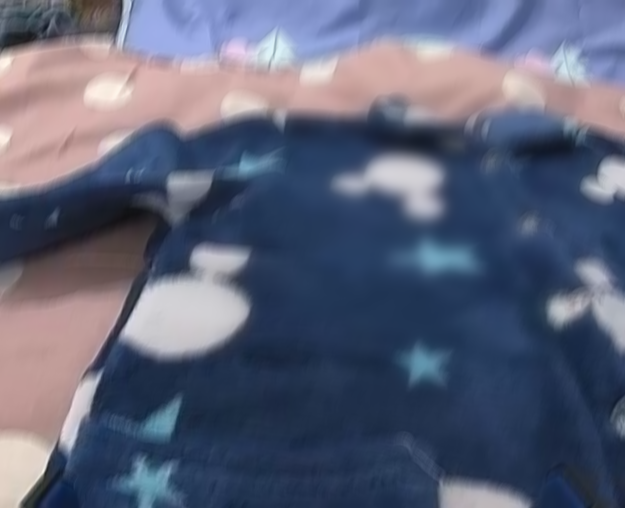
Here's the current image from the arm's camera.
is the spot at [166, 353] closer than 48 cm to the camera yes
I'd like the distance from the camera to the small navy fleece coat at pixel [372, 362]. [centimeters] 23.9
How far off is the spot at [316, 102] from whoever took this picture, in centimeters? 78.3
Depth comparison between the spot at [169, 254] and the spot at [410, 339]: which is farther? spot at [169, 254]
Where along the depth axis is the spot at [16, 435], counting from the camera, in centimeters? 21.8
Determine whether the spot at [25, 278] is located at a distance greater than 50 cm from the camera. no
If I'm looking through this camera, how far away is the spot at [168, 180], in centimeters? 33.0
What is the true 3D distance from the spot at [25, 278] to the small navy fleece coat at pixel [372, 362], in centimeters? 23.5
